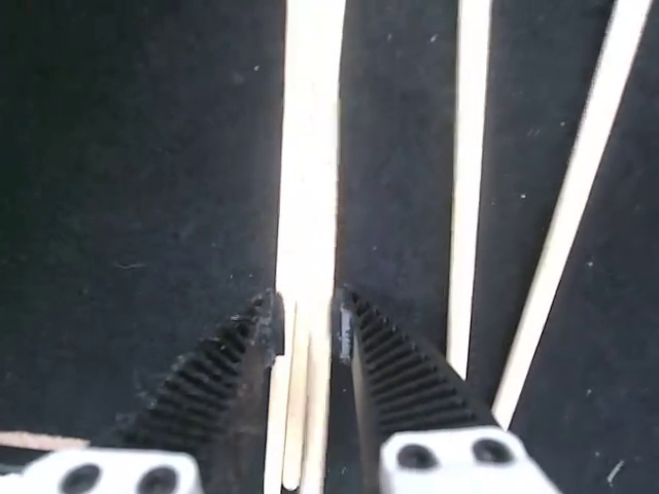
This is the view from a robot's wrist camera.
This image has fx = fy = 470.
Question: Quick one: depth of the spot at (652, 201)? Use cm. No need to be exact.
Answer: 12 cm.

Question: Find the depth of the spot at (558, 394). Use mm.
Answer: 145 mm.

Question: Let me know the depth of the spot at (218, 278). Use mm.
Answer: 122 mm.

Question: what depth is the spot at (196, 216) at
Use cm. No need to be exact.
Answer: 11 cm.

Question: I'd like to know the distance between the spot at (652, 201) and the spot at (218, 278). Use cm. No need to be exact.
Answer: 11 cm.

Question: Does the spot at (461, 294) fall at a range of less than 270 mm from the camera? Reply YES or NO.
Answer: YES.

